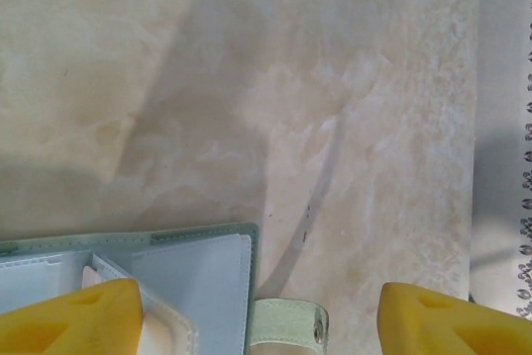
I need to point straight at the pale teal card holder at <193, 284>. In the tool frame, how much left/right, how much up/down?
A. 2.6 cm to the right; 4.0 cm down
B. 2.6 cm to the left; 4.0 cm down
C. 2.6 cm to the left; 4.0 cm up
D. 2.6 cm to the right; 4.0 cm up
B
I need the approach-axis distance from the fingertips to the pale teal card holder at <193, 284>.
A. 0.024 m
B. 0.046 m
B
